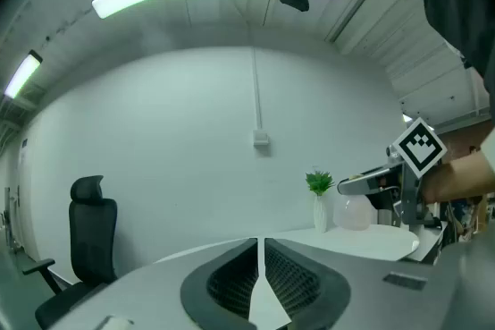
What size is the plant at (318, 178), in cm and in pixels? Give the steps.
Actual size ≈ 12.2 cm
Endpoints: (316, 171), (324, 192)
Size in pixels = √((324 − 316)² + (192 − 171)²) = 22 px
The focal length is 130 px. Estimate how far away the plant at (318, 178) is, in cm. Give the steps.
Distance from the camera = focal length × actual size / size in pixels = 130 × 12.2 / 22 = 72.1 cm
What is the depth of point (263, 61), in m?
0.88
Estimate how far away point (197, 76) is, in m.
0.80
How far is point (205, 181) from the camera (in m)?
0.75
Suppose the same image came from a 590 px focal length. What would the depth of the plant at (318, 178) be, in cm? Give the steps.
Distance from the camera = focal length × actual size / size in pixels = 590 × 12.2 / 22 = 327.2 cm
